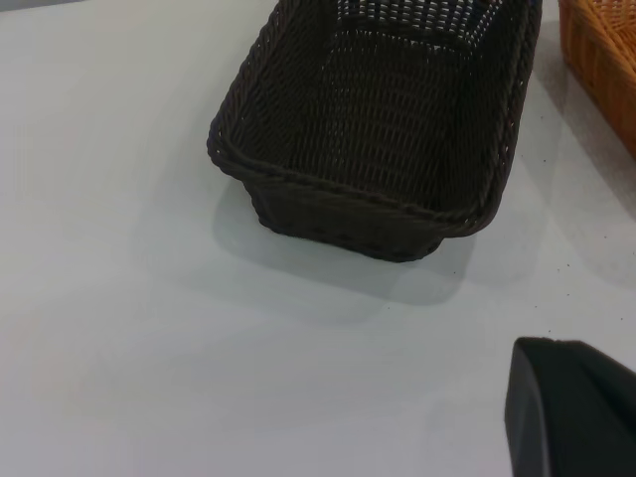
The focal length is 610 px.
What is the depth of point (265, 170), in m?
0.397
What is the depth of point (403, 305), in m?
0.454
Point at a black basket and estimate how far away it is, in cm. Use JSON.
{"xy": [365, 126], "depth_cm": 53.9}
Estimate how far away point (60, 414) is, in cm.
40.2
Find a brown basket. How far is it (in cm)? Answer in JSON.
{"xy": [597, 27], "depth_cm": 49.6}
